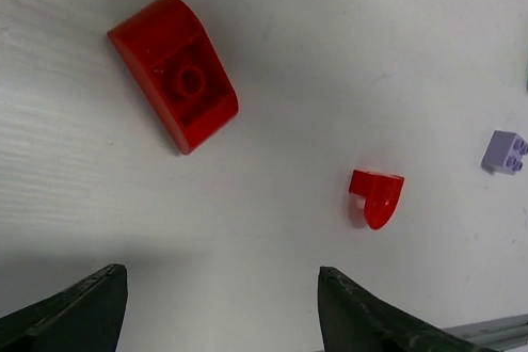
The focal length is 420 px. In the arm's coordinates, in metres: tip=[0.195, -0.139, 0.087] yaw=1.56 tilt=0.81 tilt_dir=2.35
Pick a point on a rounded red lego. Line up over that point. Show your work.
Rounded red lego: at (373, 196)
Spot straight below the gripper: (134, 220)
Offset right in the picture ≈ 0.161 m
Offset up in the picture ≈ -0.009 m (measured in the arm's xy plane; from this camera angle, the point appears above the landing spot)
Picture right, in the arm's axes = (cos(yaw), sin(yaw)) = (cos(1.56), sin(1.56)) = (0.011, 1.000)
Picture up, in the arm's axes = (-sin(yaw), cos(yaw)) = (-1.000, 0.011)
Move = offset right × picture right + offset up × picture up = 0.161 × (0.011, 1.000) + (-0.009) × (-1.000, 0.011) = (0.011, 0.161) m
Target = tip + move = (0.195, -0.139) + (0.011, 0.161) = (0.206, 0.022) m
Distance to move = √(0.011² + 0.161²) = 0.161 m
Already lined up (within 0.02 m)? 0.161 ≥ 0.02, so no
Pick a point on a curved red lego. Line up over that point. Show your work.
Curved red lego: at (174, 72)
Spot straight below the gripper: (134, 220)
Offset right in the picture ≈ 0.014 m
Offset up in the picture ≈ 0.069 m
Picture right, in the arm's axes = (cos(yaw), sin(yaw)) = (cos(1.56), sin(1.56)) = (0.011, 1.000)
Picture up, in the arm's axes = (-sin(yaw), cos(yaw)) = (-1.000, 0.011)
Move = offset right × picture right + offset up × picture up = 0.014 × (0.011, 1.000) + 0.069 × (-1.000, 0.011) = (-0.069, 0.015) m
Target = tip + move = (0.195, -0.139) + (-0.069, 0.015) = (0.126, -0.124) m
Distance to move = √((-0.069)² + 0.015²) = 0.071 m
Already lined up (within 0.02 m)? 0.071 ≥ 0.02, so no
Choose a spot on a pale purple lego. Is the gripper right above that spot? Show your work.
Pale purple lego: at (505, 149)
Spot straight below the gripper: (134, 220)
Offset right in the picture ≈ 0.341 m
Offset up in the picture ≈ 0.007 m
Picture right, in the arm's axes = (cos(yaw), sin(yaw)) = (cos(1.56), sin(1.56)) = (0.011, 1.000)
Picture up, in the arm's axes = (-sin(yaw), cos(yaw)) = (-1.000, 0.011)
Move = offset right × picture right + offset up × picture up = 0.341 × (0.011, 1.000) + 0.007 × (-1.000, 0.011) = (-0.003, 0.341) m
Target = tip + move = (0.195, -0.139) + (-0.003, 0.341) = (0.192, 0.202) m
Distance to move = √((-0.003)² + 0.341²) = 0.341 m
Lined up (within 0.02 m)? 0.341 ≥ 0.02, so no
